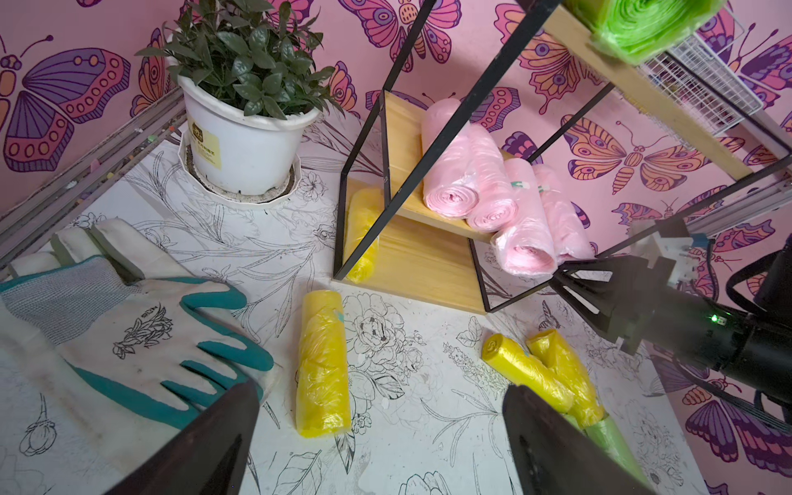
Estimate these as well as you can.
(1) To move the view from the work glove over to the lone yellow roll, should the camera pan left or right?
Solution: right
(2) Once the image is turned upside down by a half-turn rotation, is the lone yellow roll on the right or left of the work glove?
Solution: left
